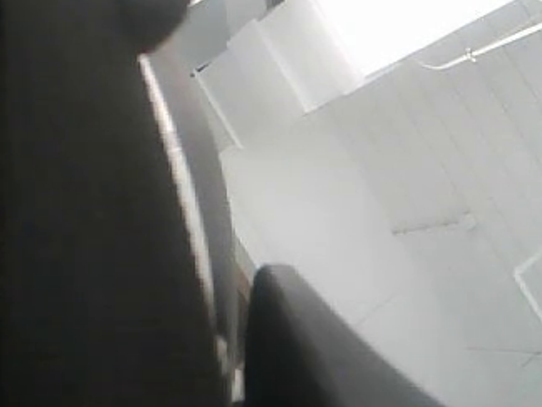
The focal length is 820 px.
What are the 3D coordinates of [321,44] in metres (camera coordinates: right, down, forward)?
(0.194, -0.620, 3.210)

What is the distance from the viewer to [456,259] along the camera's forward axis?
18.927ft

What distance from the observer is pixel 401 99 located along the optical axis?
17.987ft

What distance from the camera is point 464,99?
197.26 inches

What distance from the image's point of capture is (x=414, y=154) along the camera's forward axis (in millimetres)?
5629

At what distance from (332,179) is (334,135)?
306mm

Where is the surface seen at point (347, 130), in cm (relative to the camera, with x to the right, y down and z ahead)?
(55.7, -53.5, 611.7)

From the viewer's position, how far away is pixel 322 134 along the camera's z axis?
5.623 m

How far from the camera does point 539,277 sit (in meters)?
5.191

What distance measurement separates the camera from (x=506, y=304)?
18.193 ft

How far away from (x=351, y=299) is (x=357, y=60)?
2809 millimetres

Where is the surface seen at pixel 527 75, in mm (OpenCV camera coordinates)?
(1352, -687, 4570)

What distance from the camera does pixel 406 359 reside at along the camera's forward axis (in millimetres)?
5862

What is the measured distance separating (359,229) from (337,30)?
2.785 metres

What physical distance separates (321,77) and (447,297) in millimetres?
3099

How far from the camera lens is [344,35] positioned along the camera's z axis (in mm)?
3081
